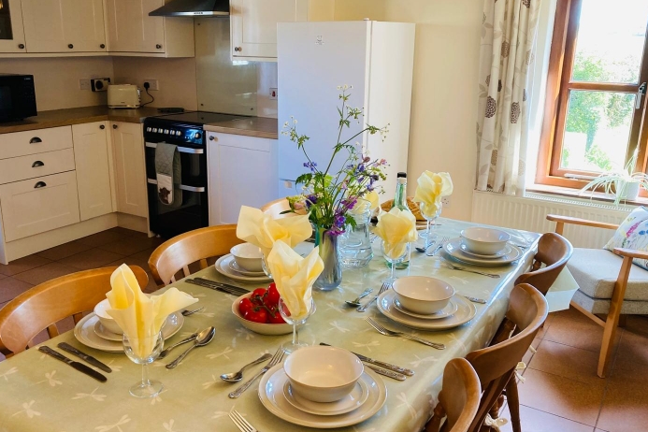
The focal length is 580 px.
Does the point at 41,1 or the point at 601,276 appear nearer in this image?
the point at 601,276

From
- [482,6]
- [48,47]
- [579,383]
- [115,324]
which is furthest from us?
[48,47]

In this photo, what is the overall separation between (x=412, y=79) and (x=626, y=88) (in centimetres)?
126

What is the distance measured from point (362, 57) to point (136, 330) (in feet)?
8.04

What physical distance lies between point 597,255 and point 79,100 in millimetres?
4075

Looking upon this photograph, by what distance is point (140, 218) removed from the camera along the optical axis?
182 inches

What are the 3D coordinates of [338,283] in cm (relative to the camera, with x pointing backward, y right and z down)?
(-174, 4, 20)

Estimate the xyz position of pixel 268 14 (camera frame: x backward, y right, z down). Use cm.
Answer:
(-376, -36, -131)

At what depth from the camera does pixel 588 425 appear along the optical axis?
2.38m

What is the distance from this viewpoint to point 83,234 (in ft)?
14.8

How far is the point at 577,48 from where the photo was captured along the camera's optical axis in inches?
142

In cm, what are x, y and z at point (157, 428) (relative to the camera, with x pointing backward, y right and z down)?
(-107, -31, 40)

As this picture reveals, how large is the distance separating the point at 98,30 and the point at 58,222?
1.55 metres

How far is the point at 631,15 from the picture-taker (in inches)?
135

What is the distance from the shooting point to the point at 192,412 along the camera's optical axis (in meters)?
1.13

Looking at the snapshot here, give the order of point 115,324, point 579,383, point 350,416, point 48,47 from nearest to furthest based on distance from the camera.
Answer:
point 350,416 < point 115,324 < point 579,383 < point 48,47

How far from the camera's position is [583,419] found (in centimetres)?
242

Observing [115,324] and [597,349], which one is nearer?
[115,324]

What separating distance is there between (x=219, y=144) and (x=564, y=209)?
225 cm

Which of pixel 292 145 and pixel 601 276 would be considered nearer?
pixel 601 276

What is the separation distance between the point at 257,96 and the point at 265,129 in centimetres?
68

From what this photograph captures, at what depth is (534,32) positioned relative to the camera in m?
3.35

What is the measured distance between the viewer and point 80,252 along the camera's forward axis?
417cm
